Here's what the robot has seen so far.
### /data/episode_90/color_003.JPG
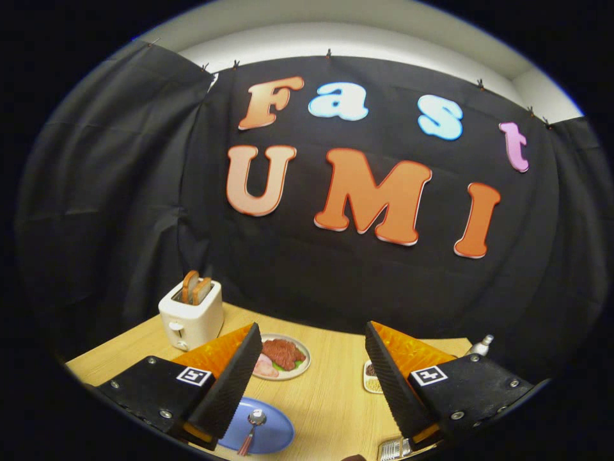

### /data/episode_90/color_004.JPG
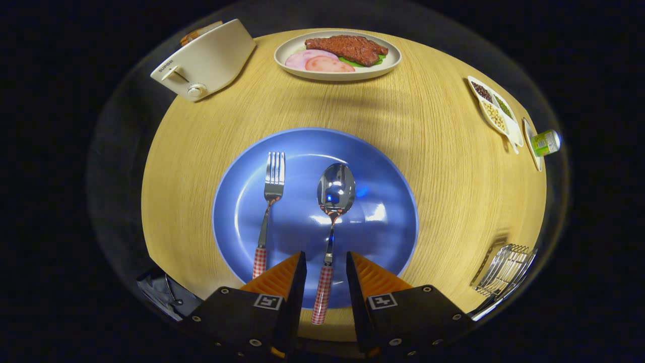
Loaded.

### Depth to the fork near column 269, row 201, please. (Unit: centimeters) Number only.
16.6

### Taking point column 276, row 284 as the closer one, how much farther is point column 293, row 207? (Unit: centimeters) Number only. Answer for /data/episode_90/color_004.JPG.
8.1

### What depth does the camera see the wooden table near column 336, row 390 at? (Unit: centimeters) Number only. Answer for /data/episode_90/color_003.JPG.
35.4

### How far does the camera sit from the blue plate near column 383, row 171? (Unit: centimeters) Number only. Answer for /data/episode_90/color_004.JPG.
14.7

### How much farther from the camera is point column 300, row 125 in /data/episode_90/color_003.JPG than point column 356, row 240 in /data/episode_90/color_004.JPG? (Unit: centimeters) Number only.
55.5

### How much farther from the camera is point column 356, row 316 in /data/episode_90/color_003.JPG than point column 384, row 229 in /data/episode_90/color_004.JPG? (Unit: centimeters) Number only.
59.9

